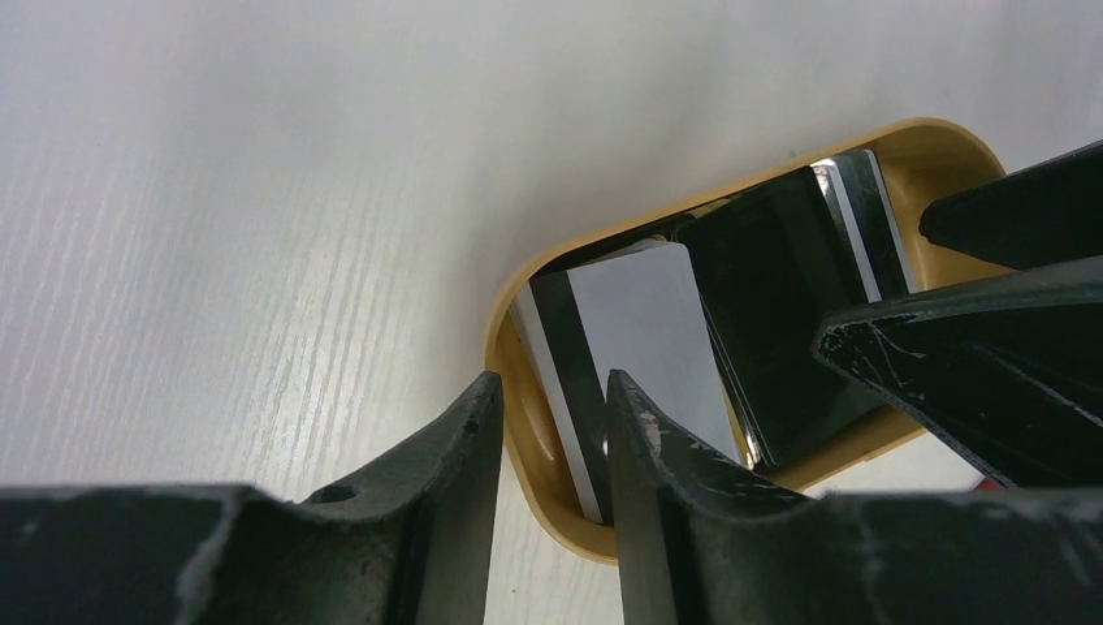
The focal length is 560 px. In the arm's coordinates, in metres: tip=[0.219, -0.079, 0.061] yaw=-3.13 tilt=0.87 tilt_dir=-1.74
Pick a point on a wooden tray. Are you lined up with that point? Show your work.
Wooden tray: at (935, 159)
Going straight down, the gripper lands at: (535, 370)
Offset right in the picture ≈ 0.142 m
Offset up in the picture ≈ 0.069 m
Picture right, in the arm's axes = (cos(yaw), sin(yaw)) = (cos(-3.13), sin(-3.13)) = (-1.000, -0.012)
Picture up, in the arm's axes = (-sin(yaw), cos(yaw)) = (0.012, -1.000)
Move = offset right × picture right + offset up × picture up = 0.142 × (-1.000, -0.012) + 0.069 × (0.012, -1.000) = (-0.141, -0.071) m
Goal = tip + move = (0.219, -0.079) + (-0.141, -0.071) = (0.078, -0.150) m
Length of the move = √((-0.141)² + (-0.071)²) = 0.158 m
Lined up (within 0.02 m)? 0.158 ≥ 0.02, so no
